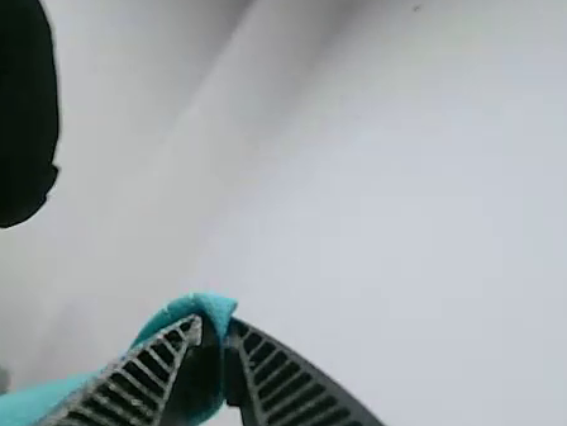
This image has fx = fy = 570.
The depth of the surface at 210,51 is 77.5 in.
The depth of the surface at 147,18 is 73.1 in.
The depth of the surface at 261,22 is 68.8 in.
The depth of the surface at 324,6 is 70.5 in.
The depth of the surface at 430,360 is 27.1 in.
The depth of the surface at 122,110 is 71.5 in.
